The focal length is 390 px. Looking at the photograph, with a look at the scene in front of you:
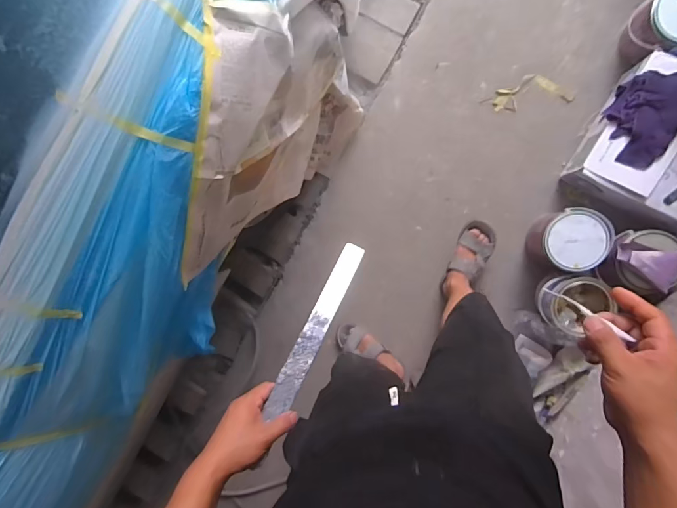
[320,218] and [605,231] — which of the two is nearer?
[605,231]

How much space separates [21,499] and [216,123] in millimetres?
735

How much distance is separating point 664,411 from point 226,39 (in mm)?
702

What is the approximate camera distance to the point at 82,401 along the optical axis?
738 millimetres

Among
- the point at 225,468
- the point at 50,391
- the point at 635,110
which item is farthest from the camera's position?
the point at 635,110

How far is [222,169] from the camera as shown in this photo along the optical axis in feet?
2.205

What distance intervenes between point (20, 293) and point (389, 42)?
118.2cm

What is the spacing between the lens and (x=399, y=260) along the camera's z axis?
4.108 feet

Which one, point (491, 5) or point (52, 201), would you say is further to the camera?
point (491, 5)

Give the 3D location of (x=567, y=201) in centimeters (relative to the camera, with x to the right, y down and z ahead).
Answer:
(68.6, -15.9, 116.0)

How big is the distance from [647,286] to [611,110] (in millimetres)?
467

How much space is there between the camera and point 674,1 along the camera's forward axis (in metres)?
0.973

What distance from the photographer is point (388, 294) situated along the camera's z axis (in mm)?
1265

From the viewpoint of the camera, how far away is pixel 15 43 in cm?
50.3

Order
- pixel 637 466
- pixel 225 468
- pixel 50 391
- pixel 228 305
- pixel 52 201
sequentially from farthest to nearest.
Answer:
pixel 228 305
pixel 50 391
pixel 52 201
pixel 225 468
pixel 637 466

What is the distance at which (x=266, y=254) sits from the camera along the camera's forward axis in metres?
1.423

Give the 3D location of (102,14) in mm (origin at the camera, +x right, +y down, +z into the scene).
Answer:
(-323, -329, 530)

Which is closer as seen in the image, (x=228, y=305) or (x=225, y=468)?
(x=225, y=468)

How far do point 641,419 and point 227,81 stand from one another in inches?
26.33

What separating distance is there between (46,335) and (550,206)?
4.162 feet

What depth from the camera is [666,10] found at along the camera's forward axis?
982 millimetres

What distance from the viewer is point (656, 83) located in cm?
95.5

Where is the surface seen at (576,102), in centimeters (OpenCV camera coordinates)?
(71.6, -45.6, 116.1)
